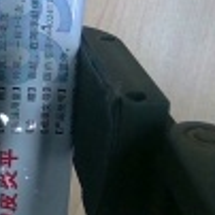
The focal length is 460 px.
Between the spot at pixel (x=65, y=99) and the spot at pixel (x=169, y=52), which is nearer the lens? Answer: the spot at pixel (x=65, y=99)
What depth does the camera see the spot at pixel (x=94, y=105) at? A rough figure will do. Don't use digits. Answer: nine centimetres
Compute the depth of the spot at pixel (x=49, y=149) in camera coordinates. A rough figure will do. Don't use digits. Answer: ten centimetres
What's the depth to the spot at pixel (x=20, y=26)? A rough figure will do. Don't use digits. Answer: nine centimetres
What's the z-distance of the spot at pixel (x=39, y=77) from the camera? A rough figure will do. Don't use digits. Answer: nine centimetres
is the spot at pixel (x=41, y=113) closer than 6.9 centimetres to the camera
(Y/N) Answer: N
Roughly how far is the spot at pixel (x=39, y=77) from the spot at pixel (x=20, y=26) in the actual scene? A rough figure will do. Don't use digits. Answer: one centimetre
